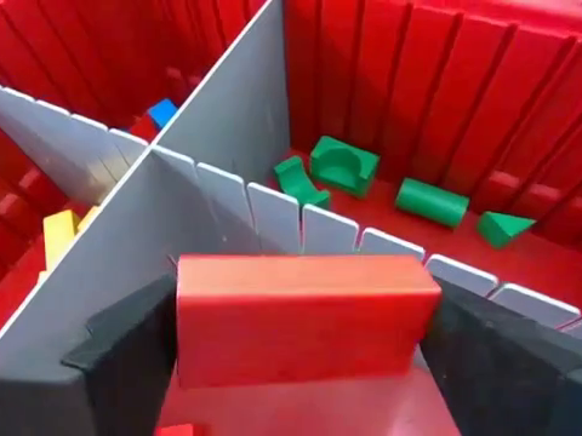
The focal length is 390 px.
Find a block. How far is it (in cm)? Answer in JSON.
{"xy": [291, 319], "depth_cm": 8.7}
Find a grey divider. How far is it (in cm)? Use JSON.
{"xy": [227, 128], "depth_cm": 28.5}
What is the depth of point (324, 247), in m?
0.21
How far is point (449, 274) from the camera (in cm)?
17.4
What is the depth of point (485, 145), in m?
0.30
